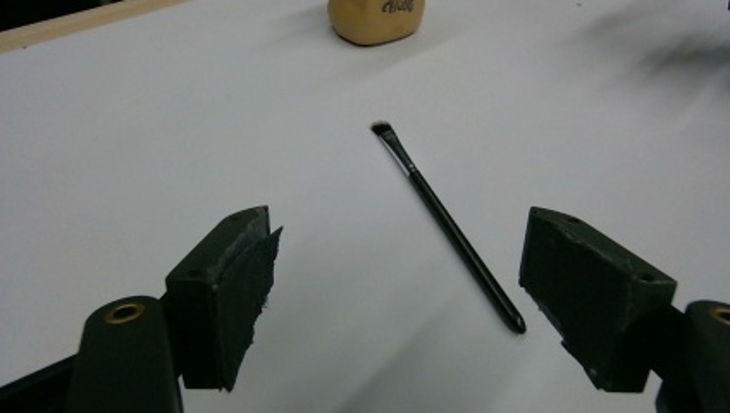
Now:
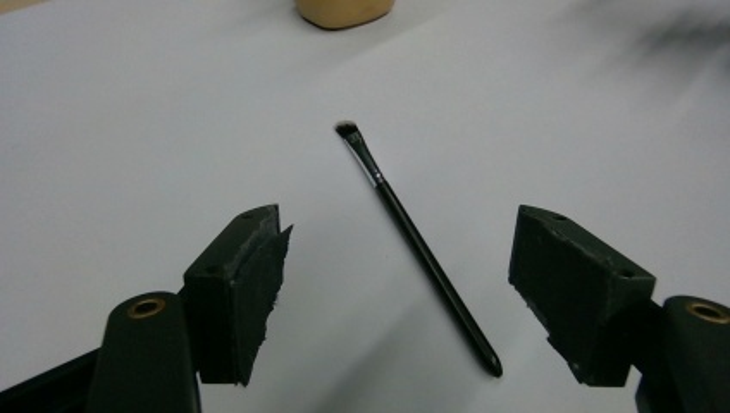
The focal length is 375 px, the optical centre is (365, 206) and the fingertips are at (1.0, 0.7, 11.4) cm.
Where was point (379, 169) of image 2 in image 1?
[412, 161]
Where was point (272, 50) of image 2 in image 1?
[312, 63]
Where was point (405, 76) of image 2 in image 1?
[432, 85]
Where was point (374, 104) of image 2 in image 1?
[405, 108]
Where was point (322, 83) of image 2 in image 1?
[357, 90]
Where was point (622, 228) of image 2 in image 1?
[632, 225]
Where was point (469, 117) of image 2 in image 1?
[491, 121]
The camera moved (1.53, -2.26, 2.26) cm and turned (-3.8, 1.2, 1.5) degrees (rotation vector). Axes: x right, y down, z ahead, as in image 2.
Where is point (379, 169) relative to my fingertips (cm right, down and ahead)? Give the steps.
Match in image 1: (412, 161)
Lens distortion: small
Without the rotation = (412, 161) rotated by (3.8, -1.2, -1.5) degrees = (403, 135)
Disparity in y = 135 - 169 = -34 px
Pixels from centre = 135 - 206 = -71 px
Depth = (focal length * move down - pixels from centre * move ahead) / disparity = (375 * (-2.26) - (-71) * 2.26) / (-34) = (-847.5 - (-160.46)) / (-34) = -687.04 / (-34) = 20.2 cm
Right of the camera = (x - centre x) * depth / focal length = (379 - 365) * 20.2 / 375 = 0.8 cm
Down from the camera = (y - centre y) * depth / focal length = (169 - 206) * 20.2 / 375 = -2.0 cm
Offset = (right, down, depth) - fingertips = (0.8, -2.0, 20.2) - (1.0, 0.7, 11.4) = (-0.2, -2.7, 8.8) cm
Would closing now pinch that exact spot? no
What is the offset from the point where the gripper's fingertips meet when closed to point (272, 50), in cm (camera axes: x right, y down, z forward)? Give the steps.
Match in image 1: (312, 63)
Lens distortion: small
Without the rotation = (312, 63) rotated by (3.8, -1.2, -1.5) degrees = (298, 35)
Disparity in x = 298 - 272 = 26 px
Pixels from centre = 298 - 365 = -67 px
Depth = (focal length * move right - pixels from centre * move ahead) / disparity = (375 * 1.53 - (-67) * 2.26) / 26 = (573.75 - (-151.42)) / 26 = 725.17 / 26 = 27.9 cm
Right of the camera = (x - centre x) * depth / focal length = (272 - 365) * 27.9 / 375 = -6.9 cm
Down from the camera = (y - centre y) * depth / focal length = (50 - 206) * 27.9 / 375 = -11.6 cm
Offset = (right, down, depth) - fingertips = (-6.9, -11.6, 27.9) - (1.0, 0.7, 11.4) = (-7.9, -12.3, 16.5) cm
Would closing now pinch that exact spot? no
